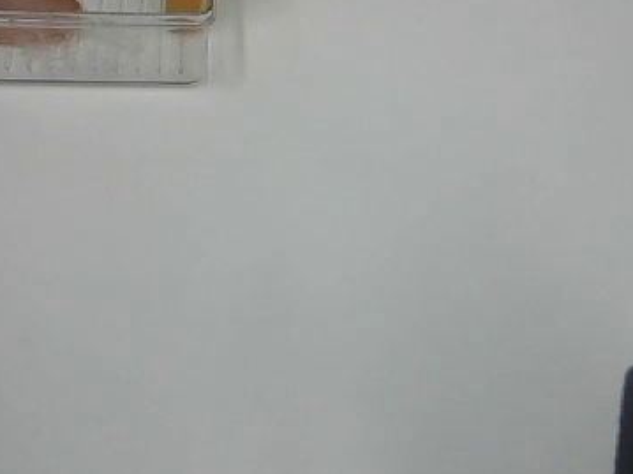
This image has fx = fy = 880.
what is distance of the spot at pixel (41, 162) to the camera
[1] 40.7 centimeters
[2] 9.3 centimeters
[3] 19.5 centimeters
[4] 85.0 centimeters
1
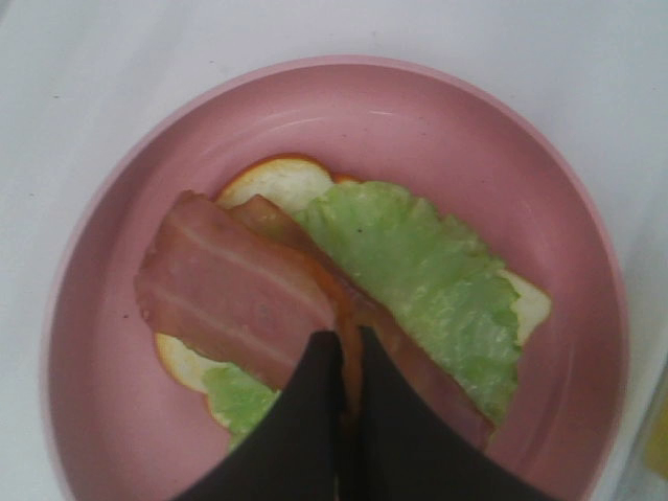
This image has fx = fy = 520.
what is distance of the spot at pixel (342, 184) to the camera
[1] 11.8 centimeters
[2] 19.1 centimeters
2
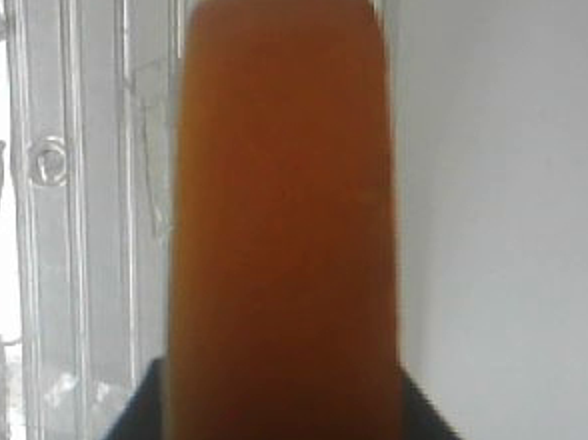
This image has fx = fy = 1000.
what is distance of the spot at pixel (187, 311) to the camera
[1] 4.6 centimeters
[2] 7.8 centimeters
2
